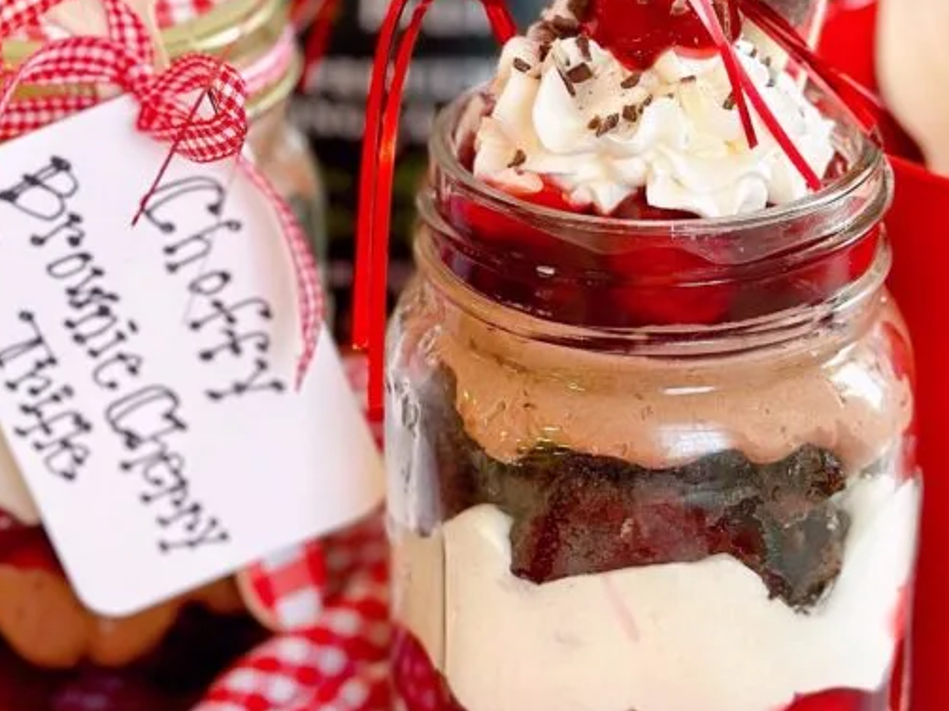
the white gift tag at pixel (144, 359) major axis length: 8.2 centimetres
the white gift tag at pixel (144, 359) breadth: 5.6 centimetres
